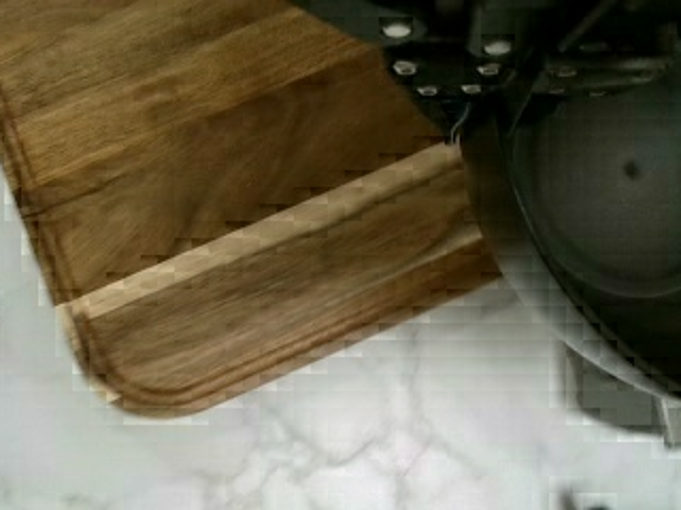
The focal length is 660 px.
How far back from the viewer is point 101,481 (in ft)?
1.264

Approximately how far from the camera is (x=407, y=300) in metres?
0.392

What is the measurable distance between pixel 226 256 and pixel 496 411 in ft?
0.611

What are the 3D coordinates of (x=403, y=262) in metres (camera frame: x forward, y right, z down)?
(0.393, 0.038, 0.004)

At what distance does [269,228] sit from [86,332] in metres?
0.122

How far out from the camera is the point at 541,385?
15.60 inches

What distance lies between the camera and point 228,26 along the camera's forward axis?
41.6cm

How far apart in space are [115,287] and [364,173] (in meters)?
0.163

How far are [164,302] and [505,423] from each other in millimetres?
214

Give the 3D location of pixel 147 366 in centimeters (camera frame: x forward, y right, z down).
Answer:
(38.5, -11.2, 6.5)

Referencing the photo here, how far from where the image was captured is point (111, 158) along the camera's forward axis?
1.315 feet

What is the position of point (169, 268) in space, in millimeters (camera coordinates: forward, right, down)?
(391, -102, 8)

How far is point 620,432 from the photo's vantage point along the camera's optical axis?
392mm

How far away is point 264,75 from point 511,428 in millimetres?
263

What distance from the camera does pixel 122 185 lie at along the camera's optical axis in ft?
1.306

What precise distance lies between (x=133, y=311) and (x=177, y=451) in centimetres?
8.6

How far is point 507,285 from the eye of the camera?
0.405 meters

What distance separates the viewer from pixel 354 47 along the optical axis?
414 mm
